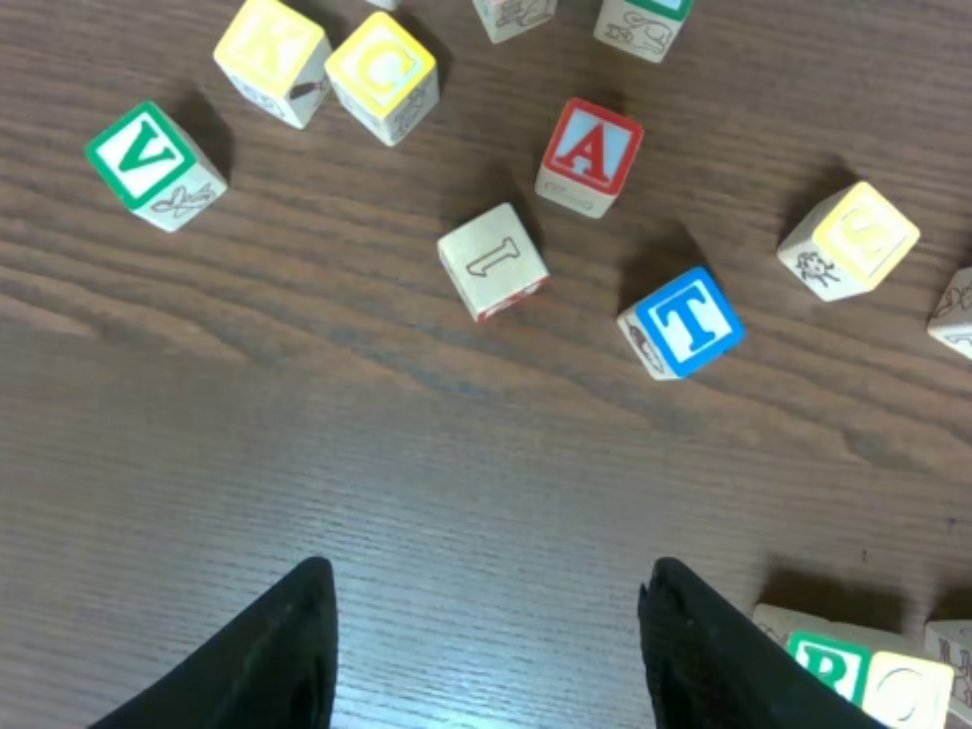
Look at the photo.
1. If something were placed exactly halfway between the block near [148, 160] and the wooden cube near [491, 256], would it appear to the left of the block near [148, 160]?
No
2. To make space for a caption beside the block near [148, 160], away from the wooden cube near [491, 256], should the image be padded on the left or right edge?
Left
